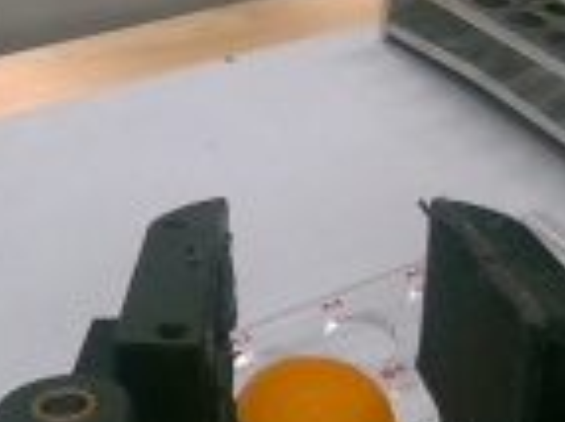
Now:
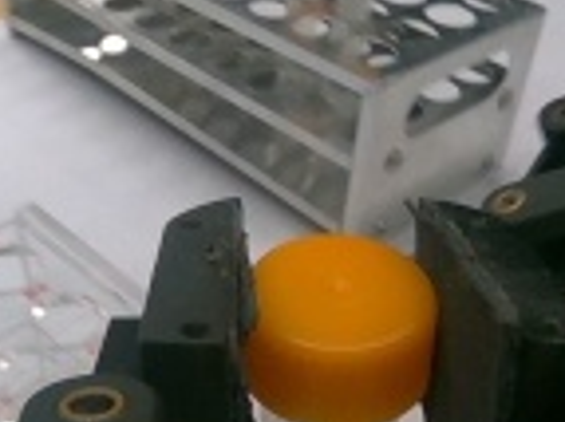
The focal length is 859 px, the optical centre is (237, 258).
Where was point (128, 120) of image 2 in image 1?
[510, 136]
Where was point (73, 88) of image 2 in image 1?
[453, 99]
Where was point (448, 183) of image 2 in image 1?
out of view
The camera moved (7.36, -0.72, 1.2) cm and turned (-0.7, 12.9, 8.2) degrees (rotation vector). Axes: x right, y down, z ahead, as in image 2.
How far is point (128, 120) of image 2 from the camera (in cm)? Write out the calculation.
In image 1: (510, 136)
Lens distortion: small
Without the rotation = (510, 136) rotated by (0.7, -12.9, -8.2) degrees = (289, 108)
Parallax in x = 289 − 128 = 161 px
Pixels from centre = 289 − 237 = 52 px
Depth = (focal length × move right − pixels from centre × move ahead) ÷ parallax = (859 × 7.36 − 52 × 1.2) ÷ 161 = (6322.24 − 62.4) ÷ 161 = 6259.84 ÷ 161 = 38.9 cm
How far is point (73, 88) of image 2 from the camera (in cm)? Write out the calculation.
In image 1: (453, 99)
Lens distortion: small
Without the rotation = (453, 99) rotated by (0.7, -12.9, -8.2) degrees = (231, 78)
Parallax in x = 231 − 73 = 158 px
Pixels from centre = 231 − 237 = -6 px
Depth = (focal length × move right − pixels from centre × move ahead) ÷ parallax = (859 × 7.36 − (-6) × 1.2) ÷ 158 = (6322.24 − (-7.2)) ÷ 158 = 6329.44 ÷ 158 = 40.1 cm
